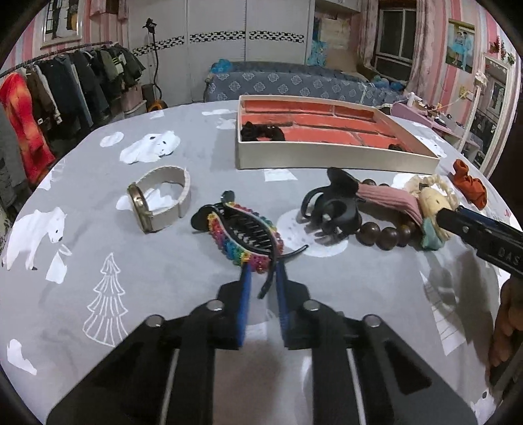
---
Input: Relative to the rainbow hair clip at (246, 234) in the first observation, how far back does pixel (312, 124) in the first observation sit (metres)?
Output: Just about 0.195 meters.
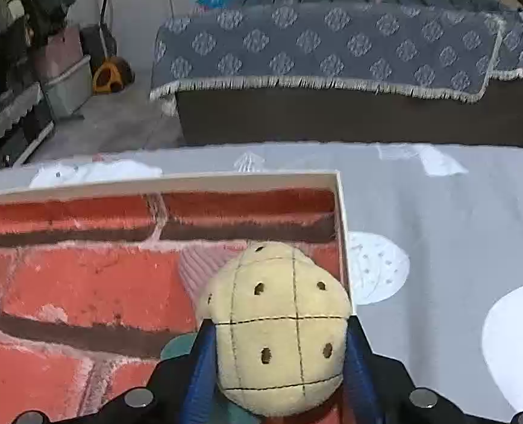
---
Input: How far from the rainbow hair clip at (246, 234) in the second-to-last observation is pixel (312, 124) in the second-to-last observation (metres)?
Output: I'd say 0.287 meters.
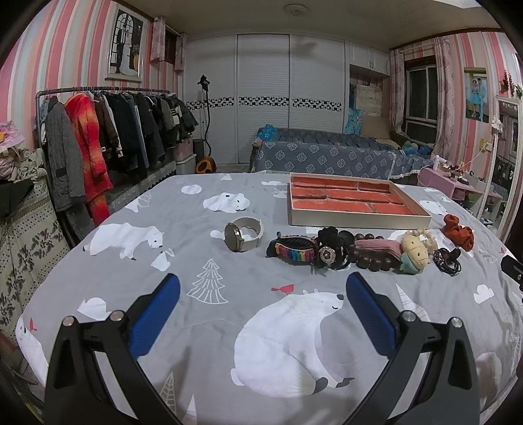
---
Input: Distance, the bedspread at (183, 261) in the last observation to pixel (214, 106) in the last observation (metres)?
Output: Best guess: 3.595 meters.
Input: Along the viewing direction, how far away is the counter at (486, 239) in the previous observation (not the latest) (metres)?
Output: Roughly 0.201 meters.
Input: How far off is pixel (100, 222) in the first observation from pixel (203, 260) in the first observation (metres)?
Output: Looks like 0.134 meters.
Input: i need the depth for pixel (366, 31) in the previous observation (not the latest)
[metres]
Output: Close to 1.144 meters.
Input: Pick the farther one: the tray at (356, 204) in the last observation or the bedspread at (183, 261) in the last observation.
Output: The tray is the farther one.
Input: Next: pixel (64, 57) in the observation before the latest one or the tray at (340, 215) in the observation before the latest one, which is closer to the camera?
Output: the tray at (340, 215) in the observation before the latest one
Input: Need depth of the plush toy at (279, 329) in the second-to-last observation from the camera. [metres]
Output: It's roughly 0.113 meters from the lens.
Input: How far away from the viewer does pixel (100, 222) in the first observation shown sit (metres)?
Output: About 0.165 meters from the camera.
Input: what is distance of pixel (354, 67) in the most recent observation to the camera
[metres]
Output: The camera is 2.704 meters from pixel (354, 67) in the most recent observation.
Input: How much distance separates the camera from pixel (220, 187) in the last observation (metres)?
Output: It's about 0.545 meters away.
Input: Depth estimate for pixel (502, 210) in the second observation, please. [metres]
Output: Somewhere near 0.218 meters.
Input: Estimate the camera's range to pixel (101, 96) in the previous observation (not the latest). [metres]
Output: The camera is 2.737 meters from pixel (101, 96) in the previous observation (not the latest).
